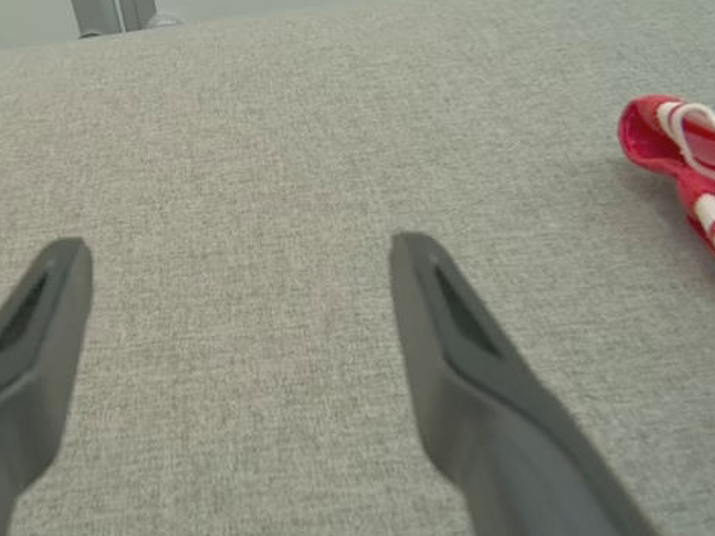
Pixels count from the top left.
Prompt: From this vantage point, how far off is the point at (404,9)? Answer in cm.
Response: Approximately 37.2 centimetres.

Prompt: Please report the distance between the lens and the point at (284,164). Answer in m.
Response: Approximately 0.261 metres.

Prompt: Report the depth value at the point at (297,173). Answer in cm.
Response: Approximately 25.7 centimetres.

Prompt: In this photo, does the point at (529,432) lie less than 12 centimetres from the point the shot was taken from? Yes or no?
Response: Yes.

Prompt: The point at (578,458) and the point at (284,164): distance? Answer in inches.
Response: Approximately 7.7 inches.

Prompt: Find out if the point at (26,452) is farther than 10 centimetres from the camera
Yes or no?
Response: No.

